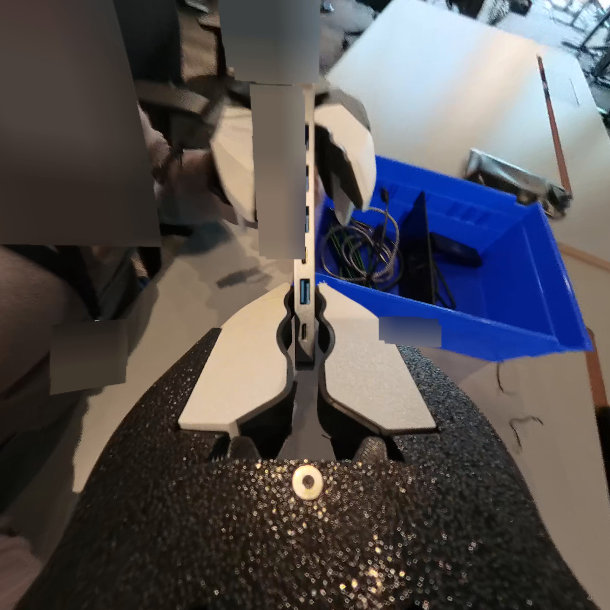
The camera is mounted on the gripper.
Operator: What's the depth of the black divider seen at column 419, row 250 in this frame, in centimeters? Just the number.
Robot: 32.9
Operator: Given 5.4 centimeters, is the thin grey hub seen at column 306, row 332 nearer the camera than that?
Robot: no
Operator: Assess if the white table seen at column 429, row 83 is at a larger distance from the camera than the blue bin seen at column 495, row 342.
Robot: yes
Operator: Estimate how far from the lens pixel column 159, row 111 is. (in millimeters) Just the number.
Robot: 514
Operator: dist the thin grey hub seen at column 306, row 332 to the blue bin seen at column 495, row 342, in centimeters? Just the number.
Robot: 26.0
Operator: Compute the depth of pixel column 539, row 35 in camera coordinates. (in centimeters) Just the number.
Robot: 364.6
